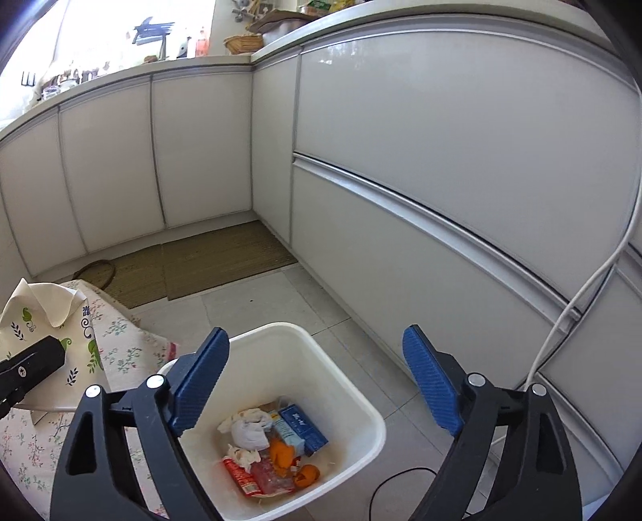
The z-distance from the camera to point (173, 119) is 27.0 in.
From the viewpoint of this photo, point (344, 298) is 24.8 in away.
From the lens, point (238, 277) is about 32.5 in away.
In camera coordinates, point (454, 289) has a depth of 13.4 in.
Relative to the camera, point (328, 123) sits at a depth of 19.1 in.
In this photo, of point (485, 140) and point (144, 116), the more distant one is point (144, 116).
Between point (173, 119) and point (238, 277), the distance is 25.6 in.
